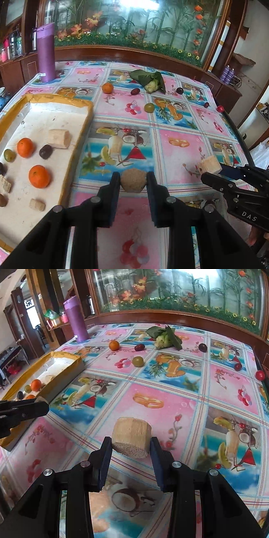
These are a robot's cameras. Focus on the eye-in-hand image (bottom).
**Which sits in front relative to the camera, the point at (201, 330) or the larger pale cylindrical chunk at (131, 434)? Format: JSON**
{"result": "larger pale cylindrical chunk at (131, 434)"}

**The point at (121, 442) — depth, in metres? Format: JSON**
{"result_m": 0.100}

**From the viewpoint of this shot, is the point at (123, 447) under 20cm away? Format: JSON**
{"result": true}

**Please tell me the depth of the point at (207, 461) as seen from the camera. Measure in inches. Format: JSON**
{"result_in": 5.2}

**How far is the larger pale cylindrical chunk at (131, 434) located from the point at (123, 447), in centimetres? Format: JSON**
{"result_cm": 1.4}

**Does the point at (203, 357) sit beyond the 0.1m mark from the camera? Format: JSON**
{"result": true}

